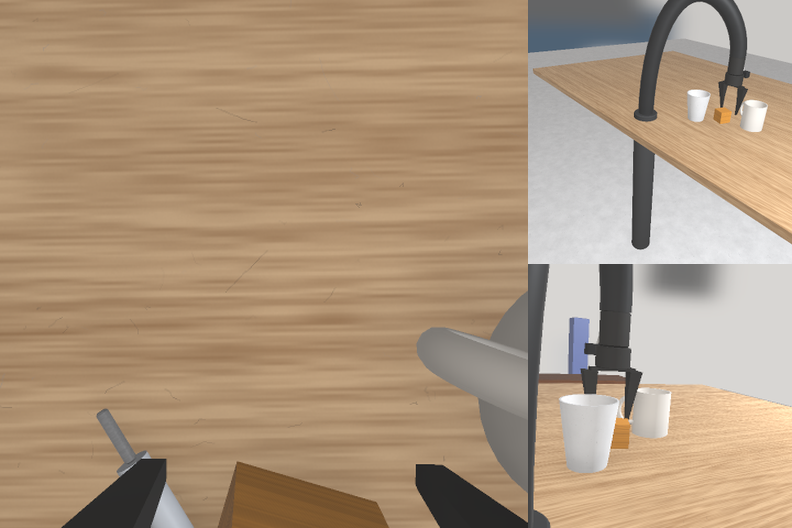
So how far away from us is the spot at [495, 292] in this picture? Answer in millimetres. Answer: 162
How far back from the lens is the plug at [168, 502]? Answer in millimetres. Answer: 153
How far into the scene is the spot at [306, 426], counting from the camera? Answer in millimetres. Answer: 161
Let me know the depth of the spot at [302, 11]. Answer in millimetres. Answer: 159
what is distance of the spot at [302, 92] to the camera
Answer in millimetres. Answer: 159
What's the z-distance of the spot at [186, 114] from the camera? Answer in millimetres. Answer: 159
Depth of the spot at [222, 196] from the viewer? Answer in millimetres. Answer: 159
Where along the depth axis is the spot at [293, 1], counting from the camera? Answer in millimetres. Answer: 158
